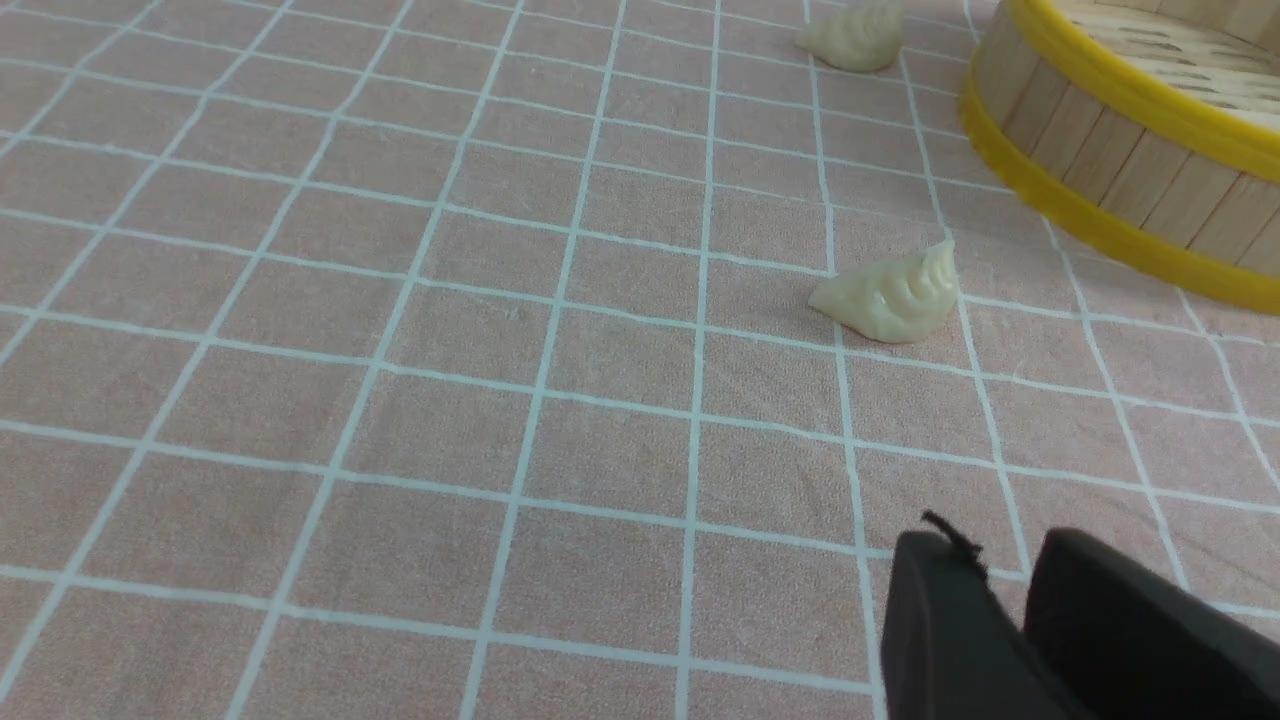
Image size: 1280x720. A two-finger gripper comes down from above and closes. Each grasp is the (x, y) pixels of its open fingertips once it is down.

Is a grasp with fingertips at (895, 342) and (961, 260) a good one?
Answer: Yes

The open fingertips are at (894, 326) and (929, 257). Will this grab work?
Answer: Yes

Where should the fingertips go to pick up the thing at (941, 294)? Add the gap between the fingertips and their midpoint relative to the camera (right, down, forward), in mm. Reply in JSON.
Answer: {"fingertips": [[886, 253], [929, 347]], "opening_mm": 49, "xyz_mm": [92, -26, 320]}

